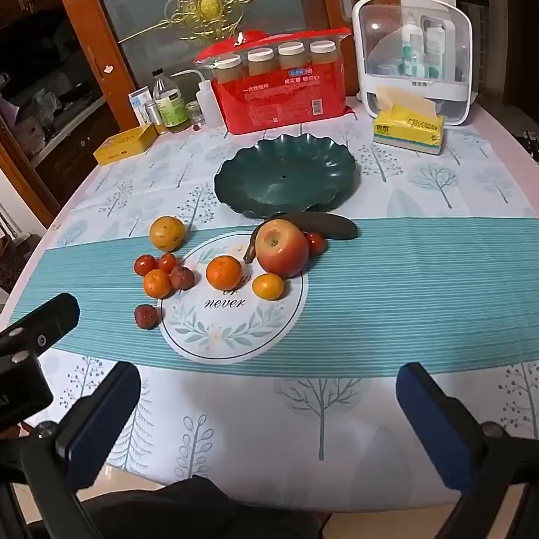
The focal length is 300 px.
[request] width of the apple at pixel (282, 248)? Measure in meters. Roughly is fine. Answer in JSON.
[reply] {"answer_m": 0.07}
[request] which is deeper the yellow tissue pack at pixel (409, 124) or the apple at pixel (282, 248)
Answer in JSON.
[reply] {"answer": "yellow tissue pack"}
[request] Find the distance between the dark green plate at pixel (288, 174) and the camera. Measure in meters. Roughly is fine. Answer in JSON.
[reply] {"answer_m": 0.51}
